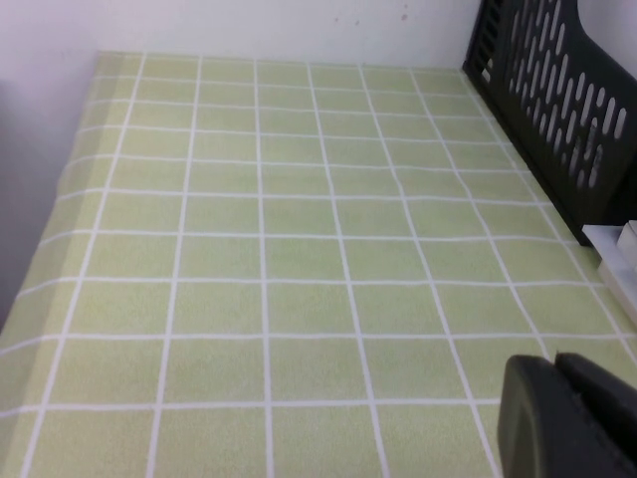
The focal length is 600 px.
How far is the surface at column 326, row 57 from where the picture was taken (mm)?
roughly 576 mm
Give me the range from the camera to the surface at column 132, row 201. Report lengths in mm.
roughly 385 mm
Range to the surface at column 575, row 385 (mm)?
roughly 98 mm
Tell me how far into the scene the surface at column 185, row 414 sits, measured from the camera. Report lengths in mm.
roughly 274 mm
Determine whether the surface at column 217, row 435 is located at a distance greater than 500 mm from the camera. (yes/no)
no
Estimate, in the real 3D scene, the distance from the surface at column 172, row 19 to the surface at column 243, row 354. Report lengths in mm.
roughly 358 mm
Which is closer to where the photo was taken from, the surface at column 172, row 19 or the surface at column 243, row 354?
the surface at column 243, row 354
